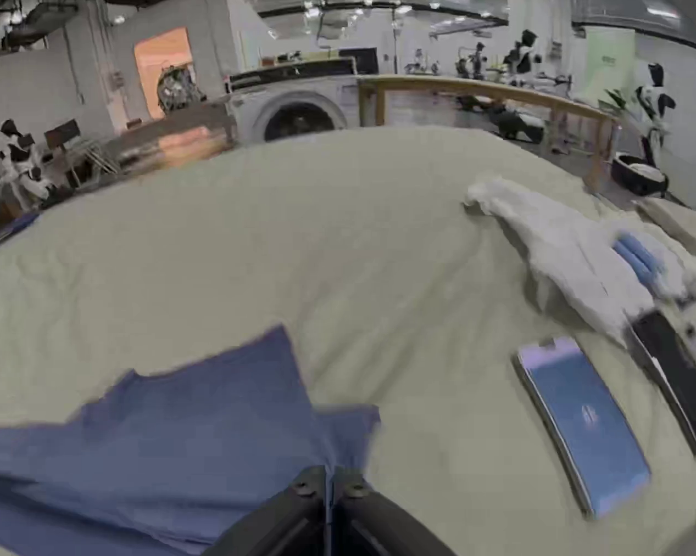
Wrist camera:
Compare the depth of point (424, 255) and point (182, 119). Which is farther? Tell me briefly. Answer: Looks like point (182, 119).
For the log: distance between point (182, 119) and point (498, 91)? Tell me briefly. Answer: ~161.5cm
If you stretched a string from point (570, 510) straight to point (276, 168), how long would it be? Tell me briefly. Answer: 75.0cm
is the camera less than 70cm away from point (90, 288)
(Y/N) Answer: Y
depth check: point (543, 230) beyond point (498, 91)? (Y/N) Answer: N
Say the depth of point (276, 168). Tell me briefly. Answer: Roughly 68.4cm from the viewpoint.
